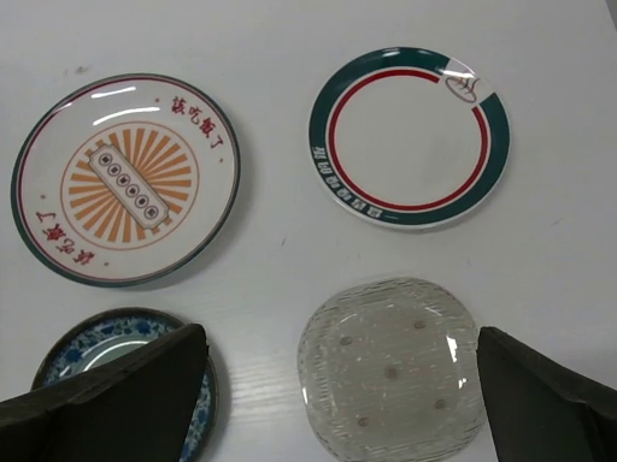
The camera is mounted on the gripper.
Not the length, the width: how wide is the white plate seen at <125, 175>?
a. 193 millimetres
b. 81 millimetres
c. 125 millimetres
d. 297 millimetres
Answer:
a. 193 millimetres
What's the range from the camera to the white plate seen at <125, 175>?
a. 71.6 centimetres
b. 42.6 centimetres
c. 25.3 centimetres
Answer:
b. 42.6 centimetres
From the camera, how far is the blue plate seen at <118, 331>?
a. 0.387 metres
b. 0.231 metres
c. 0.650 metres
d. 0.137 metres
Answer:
a. 0.387 metres
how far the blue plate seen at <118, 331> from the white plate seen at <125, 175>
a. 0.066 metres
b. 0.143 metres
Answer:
b. 0.143 metres
